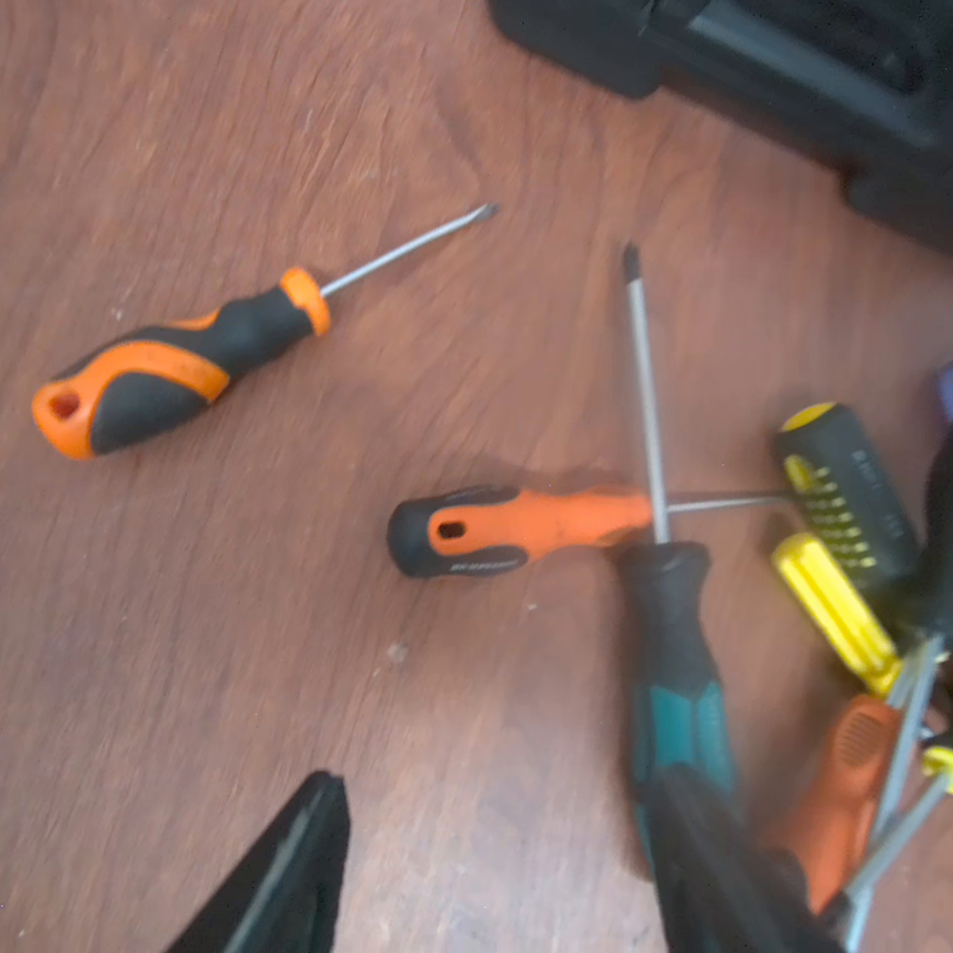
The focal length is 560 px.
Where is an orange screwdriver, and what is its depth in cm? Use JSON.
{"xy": [475, 530], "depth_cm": 16.0}
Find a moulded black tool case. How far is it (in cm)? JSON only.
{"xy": [947, 72], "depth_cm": 19.5}
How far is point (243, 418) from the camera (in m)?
0.176
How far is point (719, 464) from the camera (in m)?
0.211
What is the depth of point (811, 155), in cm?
23.4
